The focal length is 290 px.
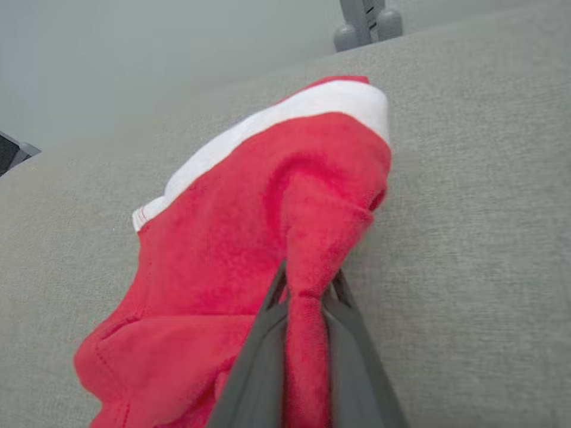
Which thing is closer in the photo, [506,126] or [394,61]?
[506,126]

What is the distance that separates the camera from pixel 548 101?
0.156 metres

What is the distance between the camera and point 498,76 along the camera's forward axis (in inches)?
7.10

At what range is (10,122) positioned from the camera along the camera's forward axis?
0.801m

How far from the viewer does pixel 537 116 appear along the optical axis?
153 millimetres

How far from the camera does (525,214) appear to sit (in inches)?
5.14

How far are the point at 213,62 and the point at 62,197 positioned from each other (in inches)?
14.91

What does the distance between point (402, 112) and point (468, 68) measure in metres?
0.059

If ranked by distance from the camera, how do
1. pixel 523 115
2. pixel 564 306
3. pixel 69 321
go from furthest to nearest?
pixel 69 321
pixel 523 115
pixel 564 306

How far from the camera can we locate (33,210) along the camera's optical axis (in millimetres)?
336

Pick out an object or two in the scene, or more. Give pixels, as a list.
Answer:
- red cloth (257, 250)

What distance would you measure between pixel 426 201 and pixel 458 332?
6.6cm

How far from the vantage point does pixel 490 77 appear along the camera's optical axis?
0.183 meters

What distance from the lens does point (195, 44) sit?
53.6cm

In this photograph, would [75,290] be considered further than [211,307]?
Yes

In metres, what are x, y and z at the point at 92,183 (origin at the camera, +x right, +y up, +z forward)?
(-0.197, 0.031, 0.307)

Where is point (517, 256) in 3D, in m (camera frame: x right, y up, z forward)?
(0.104, -0.019, 0.124)

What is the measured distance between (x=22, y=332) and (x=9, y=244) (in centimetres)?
13.4
